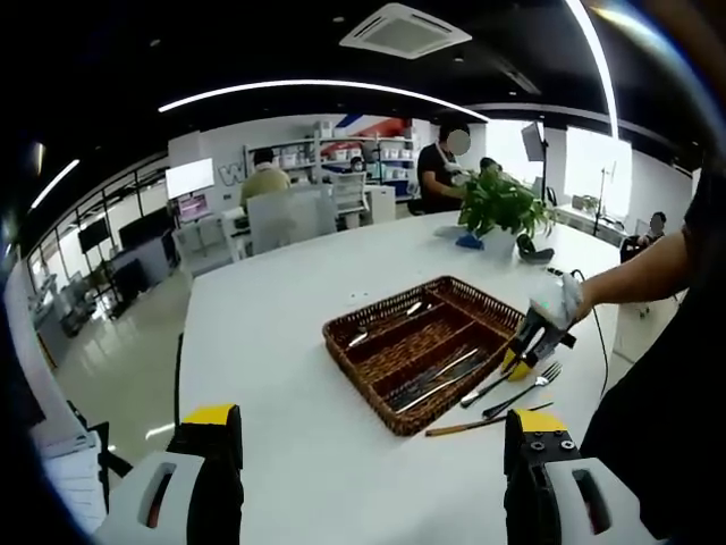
How far away does the spot at pixel (498, 206) sit from the point where this was shot (m)?
Answer: 0.703 metres.
How far away does the spot at pixel (503, 279) sit from the point where this was shot (m)?
Answer: 0.674 metres.
How far away does the white table @ (272, 341) sit from the point where this was shot (m)?
Answer: 0.485 metres.
How far away does the potted plant @ (498, 204) sit from the point where this was shot (m)?
Answer: 0.701 metres.
How far away does the spot at pixel (371, 359) sit from the point where this was shot (m)?
Answer: 0.426 metres.
How far away does the spot at pixel (221, 159) sit from the point where this was shot (m)?
Answer: 3.224 metres.
Measure how far the spot at pixel (221, 159) and the potted plant @ (498, 204) are from each other. Give it in m.
Answer: 4.701 metres.
Any idea how far the white table @ (272, 341) is from the spot at pixel (503, 279) (m)?
Answer: 0.667 metres.
